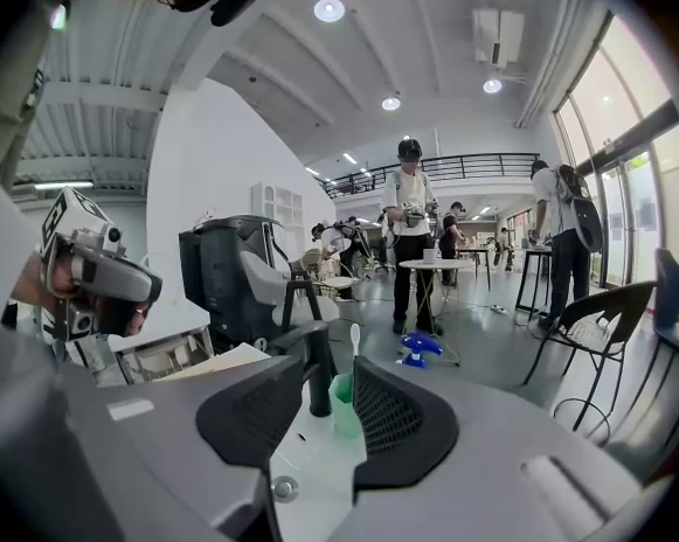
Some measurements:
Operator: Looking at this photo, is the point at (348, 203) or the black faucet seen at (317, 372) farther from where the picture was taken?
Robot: point at (348, 203)
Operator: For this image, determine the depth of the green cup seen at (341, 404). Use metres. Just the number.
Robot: 0.21
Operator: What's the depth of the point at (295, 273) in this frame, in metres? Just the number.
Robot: 1.21
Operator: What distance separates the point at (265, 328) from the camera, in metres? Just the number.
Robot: 1.29
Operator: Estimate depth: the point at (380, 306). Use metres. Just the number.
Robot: 2.25
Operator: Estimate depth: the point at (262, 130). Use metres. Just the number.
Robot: 2.53
